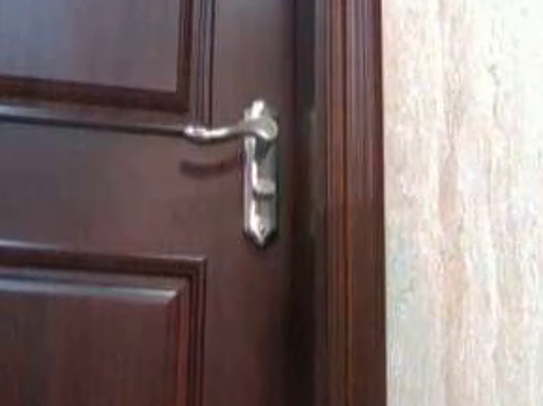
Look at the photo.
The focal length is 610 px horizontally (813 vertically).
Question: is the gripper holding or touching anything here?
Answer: can't tell, no gripper fingers in view

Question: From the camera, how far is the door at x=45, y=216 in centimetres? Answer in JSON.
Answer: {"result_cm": 75.1}

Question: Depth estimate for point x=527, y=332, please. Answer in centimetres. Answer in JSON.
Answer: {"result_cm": 75.2}

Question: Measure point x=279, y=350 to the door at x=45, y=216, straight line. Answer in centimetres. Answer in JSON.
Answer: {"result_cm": 32.5}

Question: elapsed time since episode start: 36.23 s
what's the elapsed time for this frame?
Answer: 36.23 s

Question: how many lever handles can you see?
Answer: one

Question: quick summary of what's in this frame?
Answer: A dark reddish-brown paneled door with a silver lever handle and backplate, set in a matching frame next to a beige streaked wall.

